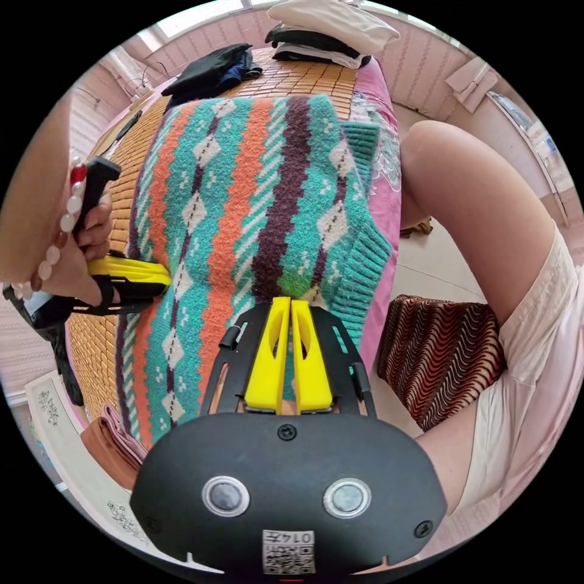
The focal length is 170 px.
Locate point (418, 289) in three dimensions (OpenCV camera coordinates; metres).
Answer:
(0.496, -0.034, 0.583)

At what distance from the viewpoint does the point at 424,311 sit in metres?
0.33

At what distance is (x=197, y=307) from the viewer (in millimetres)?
147

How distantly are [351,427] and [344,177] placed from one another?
0.18 metres

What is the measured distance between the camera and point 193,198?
0.14m

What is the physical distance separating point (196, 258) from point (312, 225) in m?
0.11

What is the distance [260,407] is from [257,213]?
146mm

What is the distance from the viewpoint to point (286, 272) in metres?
0.14

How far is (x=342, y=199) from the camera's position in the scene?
0.445ft

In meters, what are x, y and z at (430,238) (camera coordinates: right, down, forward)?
(0.588, -0.258, 0.576)

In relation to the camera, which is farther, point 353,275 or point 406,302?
point 406,302

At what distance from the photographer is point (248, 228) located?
14.2 cm

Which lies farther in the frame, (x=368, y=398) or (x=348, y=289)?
(x=348, y=289)

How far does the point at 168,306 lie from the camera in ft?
0.49

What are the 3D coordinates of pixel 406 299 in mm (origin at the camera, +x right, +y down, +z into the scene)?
(324, 4, 438)

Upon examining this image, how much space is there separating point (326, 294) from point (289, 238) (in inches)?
2.29

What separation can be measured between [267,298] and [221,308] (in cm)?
4.4

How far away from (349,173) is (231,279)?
14.8cm

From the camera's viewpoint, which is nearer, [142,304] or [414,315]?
[142,304]

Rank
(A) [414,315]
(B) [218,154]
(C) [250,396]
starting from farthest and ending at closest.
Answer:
(A) [414,315], (B) [218,154], (C) [250,396]

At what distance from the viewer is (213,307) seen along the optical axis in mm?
147

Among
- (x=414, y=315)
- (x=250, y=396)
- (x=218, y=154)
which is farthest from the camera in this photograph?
(x=414, y=315)

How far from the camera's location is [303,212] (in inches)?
5.53
